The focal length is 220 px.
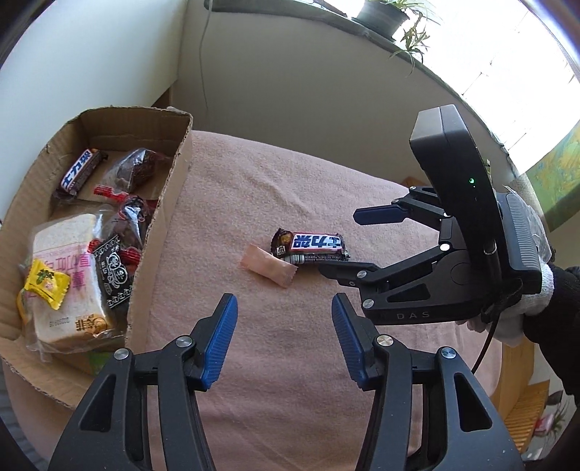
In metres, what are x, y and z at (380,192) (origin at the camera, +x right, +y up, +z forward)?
(0.142, 0.072, 0.308)

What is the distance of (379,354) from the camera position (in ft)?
0.231

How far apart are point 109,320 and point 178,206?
0.130 meters

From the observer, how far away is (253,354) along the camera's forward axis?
16.7cm

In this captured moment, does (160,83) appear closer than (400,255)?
No

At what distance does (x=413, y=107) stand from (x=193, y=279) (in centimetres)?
78.4

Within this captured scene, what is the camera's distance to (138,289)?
0.111 m

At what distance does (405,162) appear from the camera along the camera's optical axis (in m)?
0.781

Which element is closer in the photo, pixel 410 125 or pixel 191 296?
pixel 191 296

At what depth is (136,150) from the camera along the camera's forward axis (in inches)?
6.69

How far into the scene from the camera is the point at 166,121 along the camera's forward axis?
18.0 cm

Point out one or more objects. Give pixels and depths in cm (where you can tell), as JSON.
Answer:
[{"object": "bar", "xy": [311, 244], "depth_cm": 20.8}, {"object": "yellow candy", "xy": [46, 284]}, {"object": "potted plant", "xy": [380, 15]}, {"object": "open cardboard box", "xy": [169, 202]}]

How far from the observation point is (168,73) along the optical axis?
42.1 centimetres

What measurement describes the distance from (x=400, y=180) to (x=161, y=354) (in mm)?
1035

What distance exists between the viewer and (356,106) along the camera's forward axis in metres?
0.581

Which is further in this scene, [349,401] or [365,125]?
[365,125]

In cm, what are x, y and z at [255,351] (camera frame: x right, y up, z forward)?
(-2.6, -9.3, 16.9)

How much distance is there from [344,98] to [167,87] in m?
0.531
